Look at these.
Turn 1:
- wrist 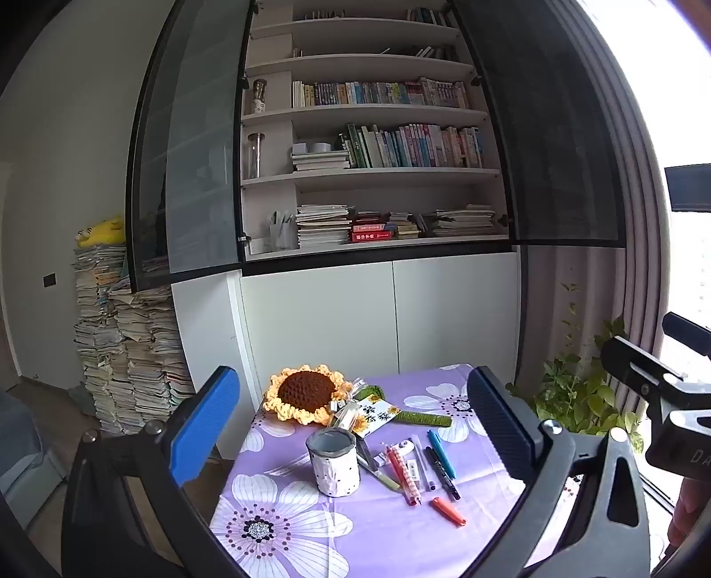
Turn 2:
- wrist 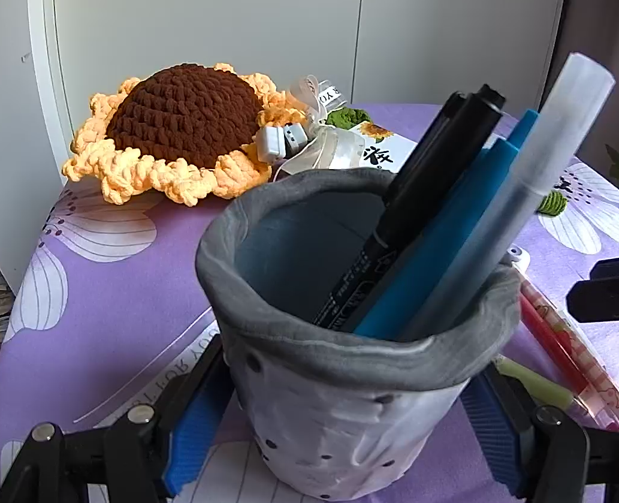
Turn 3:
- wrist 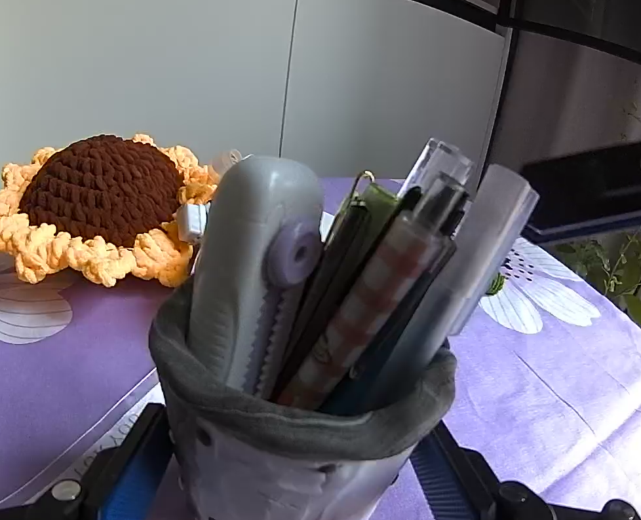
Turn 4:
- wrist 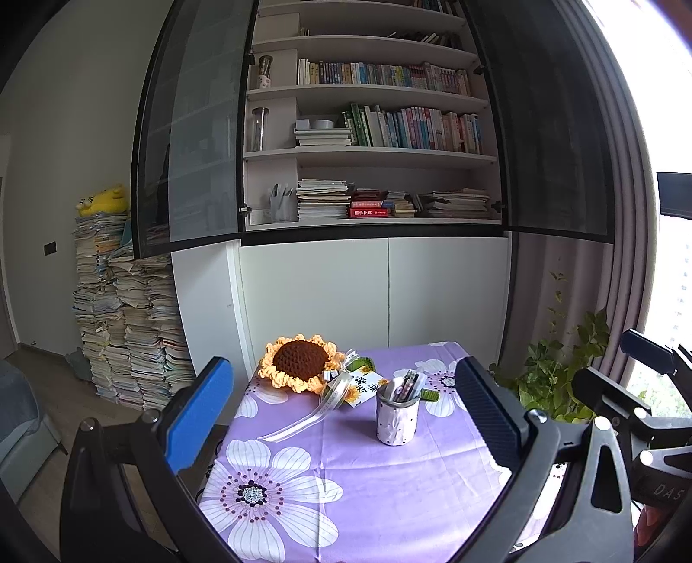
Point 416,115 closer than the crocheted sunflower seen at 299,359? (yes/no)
No.
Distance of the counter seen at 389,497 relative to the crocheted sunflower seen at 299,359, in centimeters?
Roughly 36.6 cm.
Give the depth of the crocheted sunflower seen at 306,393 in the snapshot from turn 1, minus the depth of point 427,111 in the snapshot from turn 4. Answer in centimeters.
-39.3 cm.
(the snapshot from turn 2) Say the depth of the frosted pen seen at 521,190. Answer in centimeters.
Roughly 6.2 cm.
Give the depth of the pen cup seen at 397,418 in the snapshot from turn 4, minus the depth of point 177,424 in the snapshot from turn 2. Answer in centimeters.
30.4 cm.
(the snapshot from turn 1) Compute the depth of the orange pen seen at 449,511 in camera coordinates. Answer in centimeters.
Roughly 27.3 cm.
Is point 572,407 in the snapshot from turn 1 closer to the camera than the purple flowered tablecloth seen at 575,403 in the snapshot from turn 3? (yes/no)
No.
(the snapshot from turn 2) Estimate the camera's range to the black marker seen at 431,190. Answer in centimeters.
Roughly 8.2 cm.
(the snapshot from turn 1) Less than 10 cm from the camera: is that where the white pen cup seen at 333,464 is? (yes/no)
No.
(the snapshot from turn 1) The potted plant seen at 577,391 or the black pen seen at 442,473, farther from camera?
The potted plant.
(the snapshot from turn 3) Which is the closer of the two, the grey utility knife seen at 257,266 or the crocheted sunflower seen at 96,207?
The grey utility knife.
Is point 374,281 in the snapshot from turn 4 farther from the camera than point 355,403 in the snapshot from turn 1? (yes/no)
Yes.
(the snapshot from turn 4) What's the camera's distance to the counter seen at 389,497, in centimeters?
Roughly 28.7 cm.
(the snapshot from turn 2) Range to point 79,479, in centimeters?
Roughly 6.4 cm.
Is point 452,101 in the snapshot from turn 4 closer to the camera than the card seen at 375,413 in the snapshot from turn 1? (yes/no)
No.
